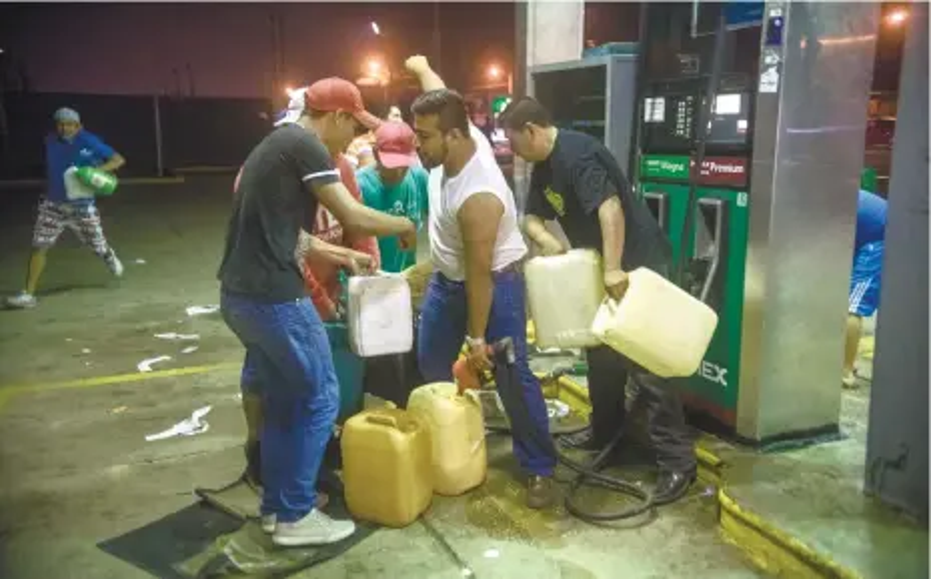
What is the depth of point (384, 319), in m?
3.660
